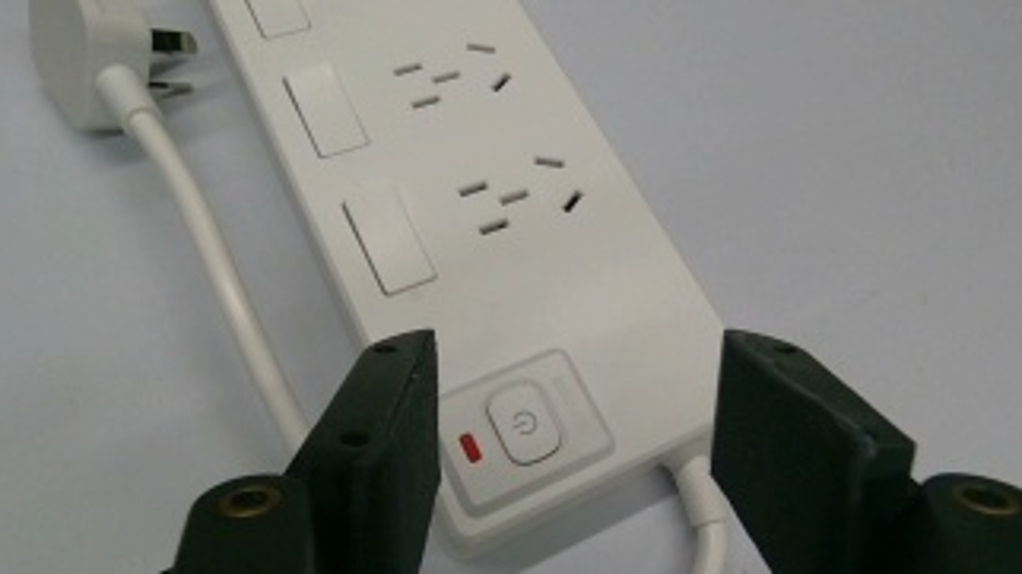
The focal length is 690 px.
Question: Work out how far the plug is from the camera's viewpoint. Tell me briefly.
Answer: 17.6 centimeters.

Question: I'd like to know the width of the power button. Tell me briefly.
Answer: Something like 1.4 centimeters.

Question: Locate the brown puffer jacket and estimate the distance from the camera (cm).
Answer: I can't see the brown puffer jacket here.

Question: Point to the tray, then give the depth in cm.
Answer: I'd need a view that shows the tray, and this one doesn't.

